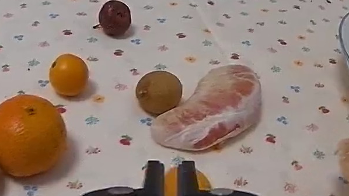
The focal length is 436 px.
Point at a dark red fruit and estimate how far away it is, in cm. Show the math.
Location: (115, 17)
Edges: (103, 32), (126, 4)
Size in pixels = sqrt((126 - 103)**2 + (32 - 4)**2) = 36 px
Actual size ~ 2.7 cm
Depth = focal length * actual size / size in pixels = 436 * 2.7 / 36 = 32.7 cm
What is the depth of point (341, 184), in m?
0.23
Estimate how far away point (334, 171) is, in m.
0.24
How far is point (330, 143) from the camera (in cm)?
26.2
